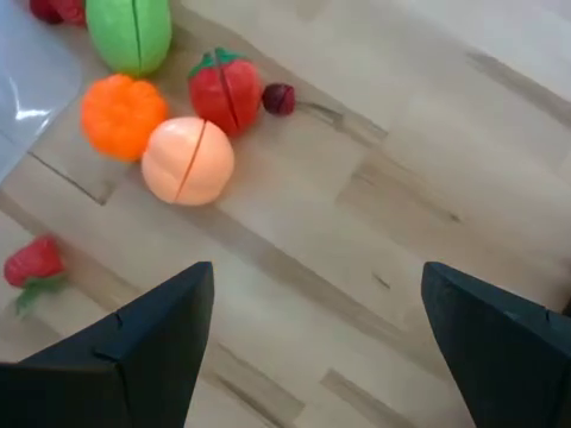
[INFO] sensor-to-pixel column 401, row 138 distance (m): 0.24
[INFO] depth reading for pixel column 437, row 87 (m): 0.24
[INFO] pixel column 372, row 302 depth estimate (m): 0.24
[INFO] pixel column 372, row 302 to pixel column 358, row 228 straight line (m): 0.05
[INFO] lens-to-pixel column 358, row 228 distance (m): 0.24
[INFO] pixel column 43, row 284 distance from lens (m): 0.24
